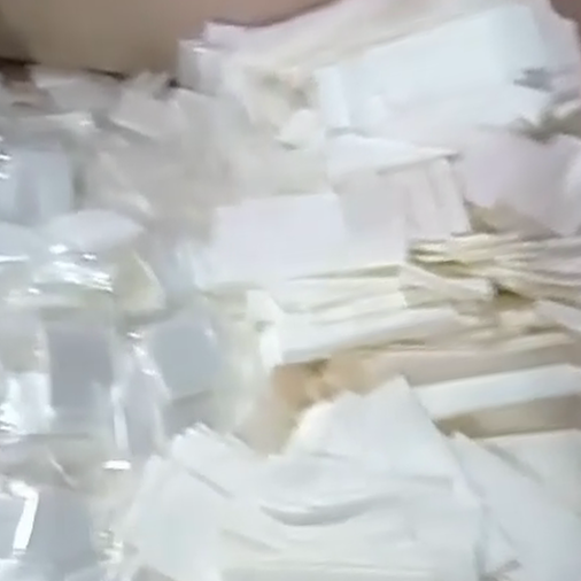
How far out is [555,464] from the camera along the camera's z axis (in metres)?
0.43

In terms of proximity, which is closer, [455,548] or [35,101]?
[455,548]

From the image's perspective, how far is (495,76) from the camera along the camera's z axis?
467 mm

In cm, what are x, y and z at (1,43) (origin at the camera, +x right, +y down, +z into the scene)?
(-21.3, -18.0, 64.6)

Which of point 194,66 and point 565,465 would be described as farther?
point 194,66

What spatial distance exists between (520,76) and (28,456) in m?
0.31

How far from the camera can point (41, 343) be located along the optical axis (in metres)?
0.43

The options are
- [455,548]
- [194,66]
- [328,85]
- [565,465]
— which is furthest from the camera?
[194,66]

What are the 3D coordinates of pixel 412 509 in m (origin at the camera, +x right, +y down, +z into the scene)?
(0.056, 0.101, 0.402)

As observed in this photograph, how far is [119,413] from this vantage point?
429 mm

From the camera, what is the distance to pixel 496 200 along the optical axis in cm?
48.5

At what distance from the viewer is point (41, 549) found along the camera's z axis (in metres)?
0.41

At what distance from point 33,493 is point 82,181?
0.19 meters

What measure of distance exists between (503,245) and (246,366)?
0.14 metres

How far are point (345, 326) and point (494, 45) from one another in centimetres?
15.8

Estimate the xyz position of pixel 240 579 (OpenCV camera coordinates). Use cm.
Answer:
(-2.2, 13.2, 38.5)

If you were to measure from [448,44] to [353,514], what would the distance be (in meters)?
0.24

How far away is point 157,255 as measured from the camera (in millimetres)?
488

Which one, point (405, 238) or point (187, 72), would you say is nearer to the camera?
point (405, 238)

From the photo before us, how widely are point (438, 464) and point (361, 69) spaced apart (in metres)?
0.21

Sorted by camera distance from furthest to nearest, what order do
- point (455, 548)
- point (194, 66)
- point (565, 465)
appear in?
point (194, 66) → point (565, 465) → point (455, 548)

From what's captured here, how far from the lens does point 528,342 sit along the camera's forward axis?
1.429 ft

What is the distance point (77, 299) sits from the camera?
1.516 ft
